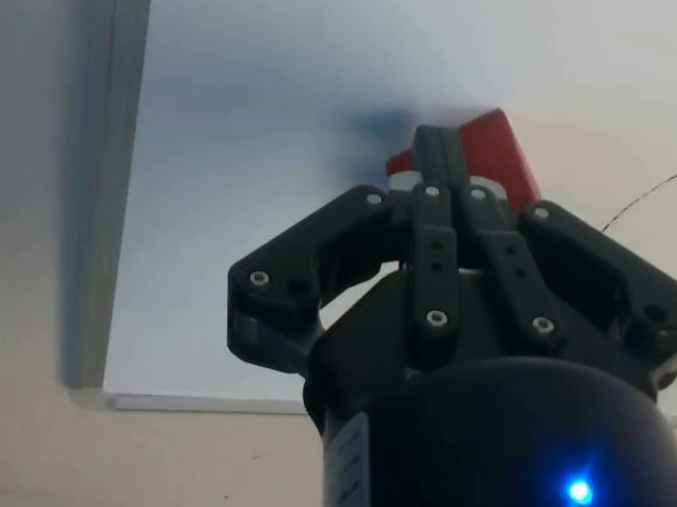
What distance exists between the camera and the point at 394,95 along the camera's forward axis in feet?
0.874

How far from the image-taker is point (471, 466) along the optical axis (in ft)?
0.340

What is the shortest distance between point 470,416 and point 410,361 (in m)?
0.027

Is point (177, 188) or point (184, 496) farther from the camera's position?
point (184, 496)

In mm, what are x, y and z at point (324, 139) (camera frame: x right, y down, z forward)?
(-5, -44, 280)

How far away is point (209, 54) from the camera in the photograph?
0.247 m

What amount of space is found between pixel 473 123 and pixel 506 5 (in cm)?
4.8

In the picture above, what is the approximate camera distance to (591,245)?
17.4 cm

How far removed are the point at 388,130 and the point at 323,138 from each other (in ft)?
0.082

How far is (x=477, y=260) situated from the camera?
0.165 metres

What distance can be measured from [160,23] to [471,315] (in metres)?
0.151

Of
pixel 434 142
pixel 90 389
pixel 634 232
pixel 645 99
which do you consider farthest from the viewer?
pixel 90 389

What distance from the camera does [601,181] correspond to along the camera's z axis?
31.3cm

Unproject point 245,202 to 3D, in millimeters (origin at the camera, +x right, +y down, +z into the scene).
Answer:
(-39, -21, 304)

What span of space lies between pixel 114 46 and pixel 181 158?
53 millimetres

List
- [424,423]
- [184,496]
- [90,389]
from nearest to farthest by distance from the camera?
1. [424,423]
2. [90,389]
3. [184,496]

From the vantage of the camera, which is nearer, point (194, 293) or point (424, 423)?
point (424, 423)

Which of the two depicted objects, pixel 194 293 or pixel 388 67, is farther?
pixel 194 293

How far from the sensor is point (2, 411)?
1.422 feet

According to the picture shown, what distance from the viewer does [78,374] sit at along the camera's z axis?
0.403 metres

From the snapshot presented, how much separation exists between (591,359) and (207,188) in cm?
19.5

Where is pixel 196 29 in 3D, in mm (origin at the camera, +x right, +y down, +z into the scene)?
(-46, -73, 240)

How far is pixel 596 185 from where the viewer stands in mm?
315
